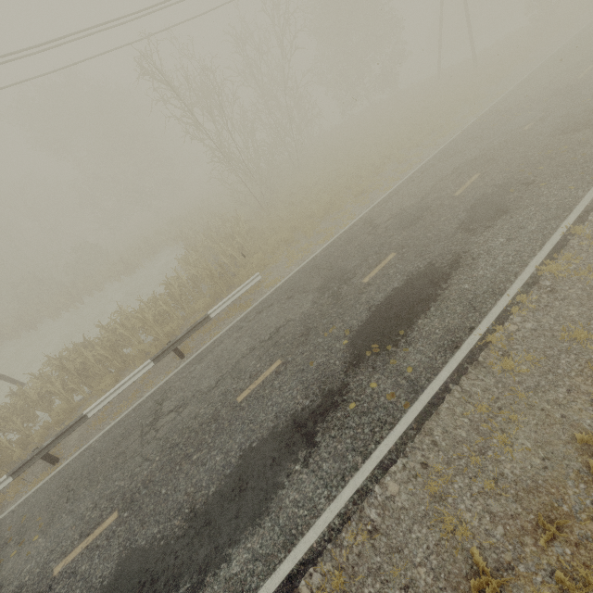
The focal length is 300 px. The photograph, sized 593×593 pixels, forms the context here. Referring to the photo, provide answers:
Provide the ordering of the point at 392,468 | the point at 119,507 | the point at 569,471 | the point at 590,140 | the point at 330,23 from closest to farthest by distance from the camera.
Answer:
1. the point at 569,471
2. the point at 392,468
3. the point at 119,507
4. the point at 590,140
5. the point at 330,23

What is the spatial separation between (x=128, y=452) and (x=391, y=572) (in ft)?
23.8

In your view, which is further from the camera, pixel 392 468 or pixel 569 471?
pixel 392 468

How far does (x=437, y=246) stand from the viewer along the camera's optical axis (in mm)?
9023

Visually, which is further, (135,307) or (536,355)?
(135,307)

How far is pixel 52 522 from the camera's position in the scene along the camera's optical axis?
297 inches

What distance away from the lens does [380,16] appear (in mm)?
27500

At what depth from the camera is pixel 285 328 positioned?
9.30 metres

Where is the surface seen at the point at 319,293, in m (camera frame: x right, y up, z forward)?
(0.76, 0.11, 9.95)

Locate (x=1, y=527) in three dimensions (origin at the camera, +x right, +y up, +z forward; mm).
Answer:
(-8312, -6512, 8352)

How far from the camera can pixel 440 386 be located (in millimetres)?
5855

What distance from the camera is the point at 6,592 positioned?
258 inches

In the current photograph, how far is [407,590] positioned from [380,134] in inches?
965

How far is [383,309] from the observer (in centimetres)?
800

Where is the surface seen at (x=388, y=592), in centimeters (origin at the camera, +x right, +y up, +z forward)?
(129, -413, 414)

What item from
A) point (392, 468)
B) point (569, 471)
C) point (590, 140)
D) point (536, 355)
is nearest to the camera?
point (569, 471)

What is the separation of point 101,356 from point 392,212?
45.3 feet

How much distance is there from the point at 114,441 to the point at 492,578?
9553 millimetres

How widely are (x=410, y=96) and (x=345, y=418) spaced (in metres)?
31.6

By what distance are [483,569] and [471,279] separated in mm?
5752

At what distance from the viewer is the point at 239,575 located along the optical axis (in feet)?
16.1

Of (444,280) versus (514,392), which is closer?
(514,392)
